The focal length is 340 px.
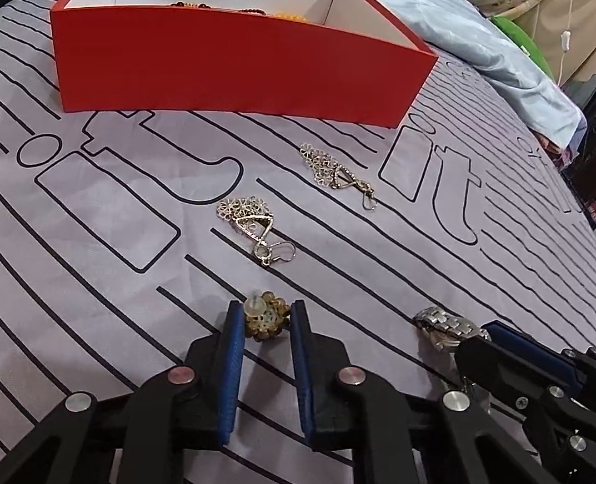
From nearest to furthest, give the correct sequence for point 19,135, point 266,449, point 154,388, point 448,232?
point 154,388
point 266,449
point 19,135
point 448,232

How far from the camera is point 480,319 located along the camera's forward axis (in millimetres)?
173

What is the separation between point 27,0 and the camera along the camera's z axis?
0.680 ft

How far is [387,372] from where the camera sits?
0.14 m

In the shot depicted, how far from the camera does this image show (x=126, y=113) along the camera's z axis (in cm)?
16.7

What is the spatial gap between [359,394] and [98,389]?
90mm

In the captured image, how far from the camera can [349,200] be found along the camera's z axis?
0.18 meters

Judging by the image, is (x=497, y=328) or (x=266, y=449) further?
(x=497, y=328)

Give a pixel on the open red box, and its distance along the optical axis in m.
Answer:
(238,77), 0.170 m

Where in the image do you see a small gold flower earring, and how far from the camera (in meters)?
(265, 315), 0.131 meters

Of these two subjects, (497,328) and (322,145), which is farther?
(322,145)

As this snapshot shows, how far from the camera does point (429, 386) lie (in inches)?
5.65

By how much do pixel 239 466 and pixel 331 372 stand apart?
58 millimetres

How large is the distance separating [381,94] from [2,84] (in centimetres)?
25.9

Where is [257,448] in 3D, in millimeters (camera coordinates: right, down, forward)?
(-13, 76, 109)

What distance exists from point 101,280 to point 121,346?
2.8cm

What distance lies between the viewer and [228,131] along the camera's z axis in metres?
0.18

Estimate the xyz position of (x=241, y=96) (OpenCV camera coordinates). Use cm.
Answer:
(-3.2, -8.4, 18.3)

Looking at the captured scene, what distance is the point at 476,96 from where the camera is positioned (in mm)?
343
